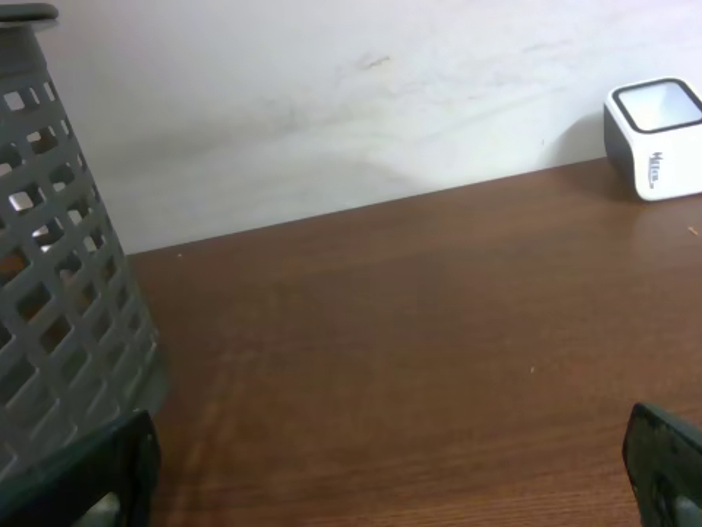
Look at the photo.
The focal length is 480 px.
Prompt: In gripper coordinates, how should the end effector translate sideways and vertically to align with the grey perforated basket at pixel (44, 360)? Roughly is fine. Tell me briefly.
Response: Go 8 inches to the left and 4 inches down.

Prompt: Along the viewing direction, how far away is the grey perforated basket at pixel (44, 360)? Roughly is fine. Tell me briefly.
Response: Maybe 10 inches.

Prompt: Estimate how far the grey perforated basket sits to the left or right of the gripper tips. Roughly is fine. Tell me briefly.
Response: Close to 8 inches to the left.

